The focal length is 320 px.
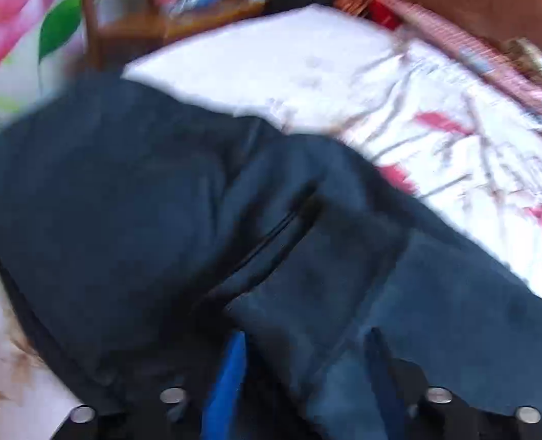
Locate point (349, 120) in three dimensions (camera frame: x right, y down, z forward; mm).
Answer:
(87, -116, 342)

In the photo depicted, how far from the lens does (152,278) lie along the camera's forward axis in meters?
0.151

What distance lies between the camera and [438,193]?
0.273m

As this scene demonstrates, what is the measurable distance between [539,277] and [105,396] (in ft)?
1.162

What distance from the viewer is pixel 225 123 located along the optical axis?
0.242m

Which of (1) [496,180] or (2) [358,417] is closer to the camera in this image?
(2) [358,417]

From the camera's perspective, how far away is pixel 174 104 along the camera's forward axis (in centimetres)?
26.3

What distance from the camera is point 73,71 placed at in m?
0.998

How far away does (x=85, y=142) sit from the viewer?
0.676 ft

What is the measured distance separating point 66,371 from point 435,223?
9.35 inches

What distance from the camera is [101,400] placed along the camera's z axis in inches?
4.37

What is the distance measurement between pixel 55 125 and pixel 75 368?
189mm

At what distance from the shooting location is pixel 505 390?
116 millimetres

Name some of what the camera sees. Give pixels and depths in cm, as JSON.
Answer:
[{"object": "pants", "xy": [152, 223], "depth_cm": 16.7}]

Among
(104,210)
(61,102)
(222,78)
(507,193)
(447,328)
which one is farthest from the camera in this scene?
(222,78)

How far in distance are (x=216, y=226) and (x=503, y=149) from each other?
476 millimetres

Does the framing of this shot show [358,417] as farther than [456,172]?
No

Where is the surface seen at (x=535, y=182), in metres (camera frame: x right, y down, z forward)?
(0.398, -0.074, 0.356)
